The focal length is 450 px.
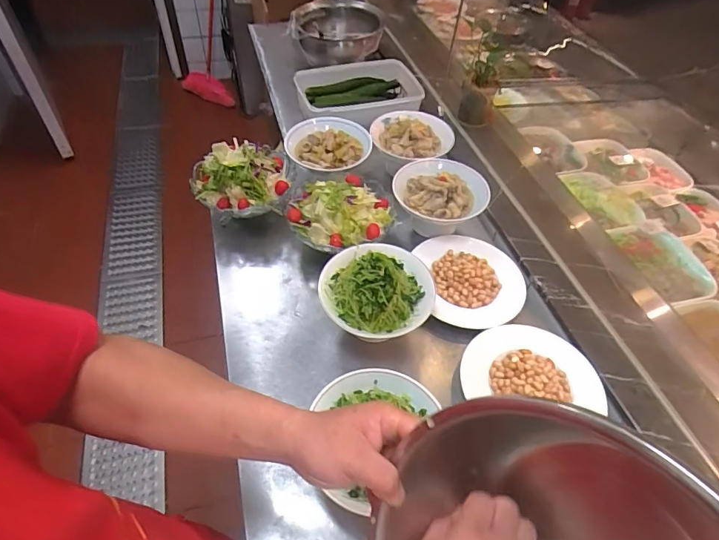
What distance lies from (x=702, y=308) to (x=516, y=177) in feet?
1.75

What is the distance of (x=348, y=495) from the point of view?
0.57 metres

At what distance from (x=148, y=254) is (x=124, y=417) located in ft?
5.94

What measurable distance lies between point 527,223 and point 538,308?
0.758 feet

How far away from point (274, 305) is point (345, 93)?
2.492 ft

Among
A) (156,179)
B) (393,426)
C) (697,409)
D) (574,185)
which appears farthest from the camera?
(156,179)

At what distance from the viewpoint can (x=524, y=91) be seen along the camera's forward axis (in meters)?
1.65

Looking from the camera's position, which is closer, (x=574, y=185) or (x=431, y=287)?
(x=431, y=287)

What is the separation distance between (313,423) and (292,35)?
1497 millimetres

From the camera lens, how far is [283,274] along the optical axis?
930mm

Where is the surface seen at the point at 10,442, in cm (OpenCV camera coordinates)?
(-23.4, 11.6, 29.1)

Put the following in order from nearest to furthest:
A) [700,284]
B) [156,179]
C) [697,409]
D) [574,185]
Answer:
[697,409] < [700,284] < [574,185] < [156,179]

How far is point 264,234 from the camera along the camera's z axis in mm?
1003

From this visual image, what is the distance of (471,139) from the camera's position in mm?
1221

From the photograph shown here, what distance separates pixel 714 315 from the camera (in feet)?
3.50

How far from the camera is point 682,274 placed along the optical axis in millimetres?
1188

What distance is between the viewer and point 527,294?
90.1 centimetres

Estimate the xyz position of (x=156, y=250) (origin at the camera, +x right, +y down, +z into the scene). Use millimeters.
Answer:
(-935, -90, 2036)

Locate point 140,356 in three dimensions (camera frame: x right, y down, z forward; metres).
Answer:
(-0.203, 0.080, 0.407)

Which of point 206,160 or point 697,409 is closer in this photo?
point 697,409

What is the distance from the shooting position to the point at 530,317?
87.1 cm

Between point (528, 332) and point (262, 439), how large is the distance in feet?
1.92

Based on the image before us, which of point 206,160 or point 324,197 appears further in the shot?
point 206,160
